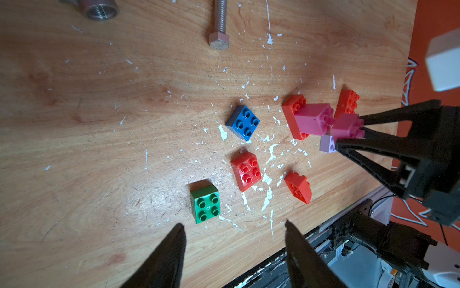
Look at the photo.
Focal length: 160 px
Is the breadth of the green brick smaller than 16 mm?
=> No.
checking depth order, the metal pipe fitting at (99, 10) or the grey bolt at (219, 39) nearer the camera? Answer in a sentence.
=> It's the metal pipe fitting.
